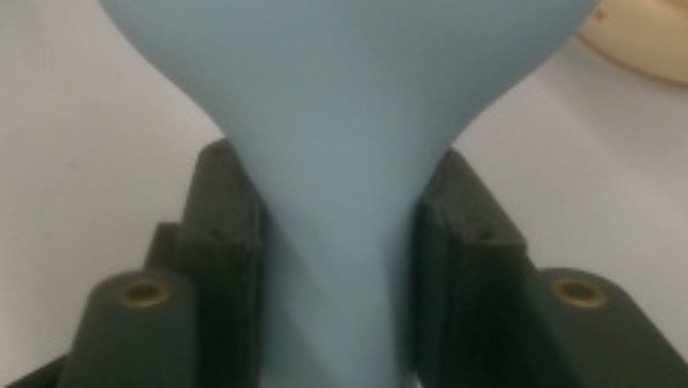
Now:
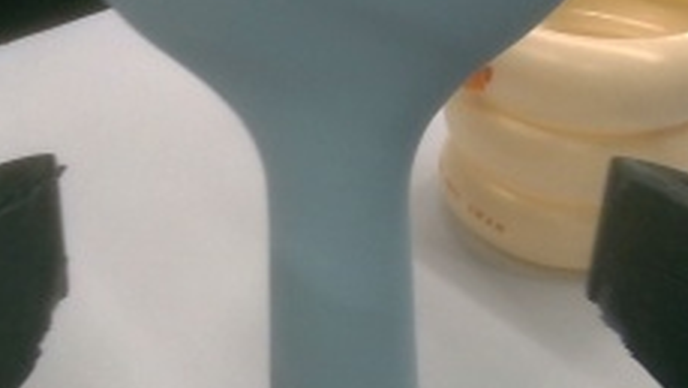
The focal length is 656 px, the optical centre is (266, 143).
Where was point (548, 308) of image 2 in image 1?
[621, 112]
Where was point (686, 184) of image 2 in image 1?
on the gripper
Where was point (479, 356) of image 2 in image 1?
[533, 143]
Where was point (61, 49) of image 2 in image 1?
out of view
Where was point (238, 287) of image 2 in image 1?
hidden
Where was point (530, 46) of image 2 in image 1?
out of view
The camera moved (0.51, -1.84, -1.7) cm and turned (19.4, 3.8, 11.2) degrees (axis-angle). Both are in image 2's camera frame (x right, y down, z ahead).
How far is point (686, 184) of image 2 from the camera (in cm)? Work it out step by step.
Same point in image 1: it moves with the camera, so can't triangulate
Estimated depth ≈ 8.3 cm
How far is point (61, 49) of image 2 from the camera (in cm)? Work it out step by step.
Same point in image 1: out of view, so can't triangulate
Estimated depth ≈ 47.3 cm
